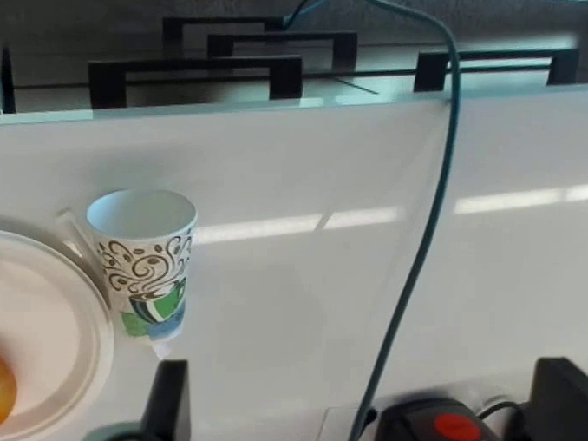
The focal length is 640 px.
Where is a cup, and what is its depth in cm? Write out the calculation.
Location: (140, 220)
Edges: (126, 332), (144, 190)
Apparent size = sqrt((144 - 126)**2 + (332 - 190)**2) = 143 px
Physical size ~ 12.1 cm
Depth = focal length * physical size / apparent size = 640 * 12.1 / 143 = 54.2 cm
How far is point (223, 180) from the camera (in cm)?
57.0
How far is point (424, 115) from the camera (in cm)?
60.1
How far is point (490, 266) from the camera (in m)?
0.713
